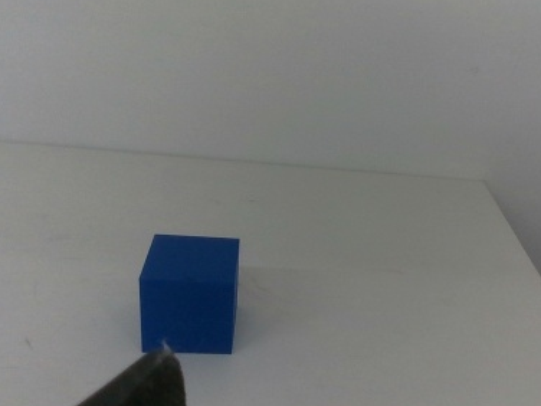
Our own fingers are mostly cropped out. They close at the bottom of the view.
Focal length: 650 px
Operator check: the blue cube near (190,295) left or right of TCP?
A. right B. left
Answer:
B
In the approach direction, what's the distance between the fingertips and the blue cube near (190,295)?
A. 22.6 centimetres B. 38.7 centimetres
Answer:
A
